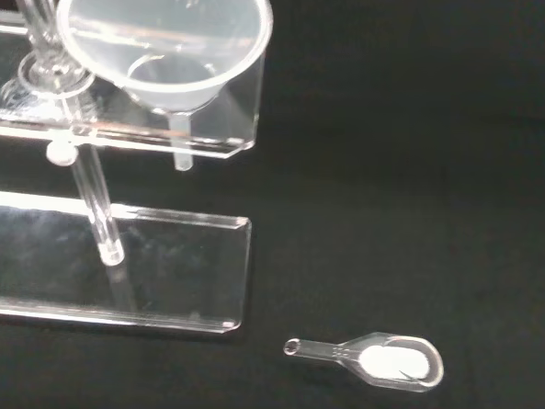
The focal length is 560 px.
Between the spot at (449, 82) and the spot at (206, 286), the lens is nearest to the spot at (206, 286).
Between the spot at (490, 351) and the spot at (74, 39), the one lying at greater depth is the spot at (490, 351).
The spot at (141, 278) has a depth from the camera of 413 mm.
